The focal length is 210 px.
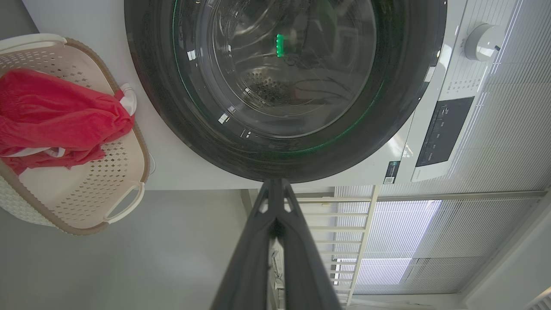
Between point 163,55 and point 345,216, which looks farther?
point 345,216

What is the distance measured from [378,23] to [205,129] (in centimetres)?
33.9

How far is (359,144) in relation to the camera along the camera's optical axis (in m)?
0.394

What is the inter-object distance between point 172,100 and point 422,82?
0.409 metres

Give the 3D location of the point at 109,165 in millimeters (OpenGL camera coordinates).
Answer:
(-372, -35, -456)

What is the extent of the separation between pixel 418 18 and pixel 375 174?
12.40 inches

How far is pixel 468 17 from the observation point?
310 mm

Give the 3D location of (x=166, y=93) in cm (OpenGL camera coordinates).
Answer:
(-19.1, 9.9, -36.1)

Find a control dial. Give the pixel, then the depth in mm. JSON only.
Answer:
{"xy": [480, 42], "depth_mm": 320}

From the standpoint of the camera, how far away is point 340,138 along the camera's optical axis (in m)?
0.400

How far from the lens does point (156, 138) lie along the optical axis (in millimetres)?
462

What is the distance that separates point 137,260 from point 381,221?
76.99 inches

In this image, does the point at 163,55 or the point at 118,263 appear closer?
the point at 163,55

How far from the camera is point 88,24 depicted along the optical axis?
1.123 ft

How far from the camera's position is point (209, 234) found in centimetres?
107.7

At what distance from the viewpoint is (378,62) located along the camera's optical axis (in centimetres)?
34.2

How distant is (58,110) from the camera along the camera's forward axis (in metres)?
0.284

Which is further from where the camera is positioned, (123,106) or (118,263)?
(118,263)
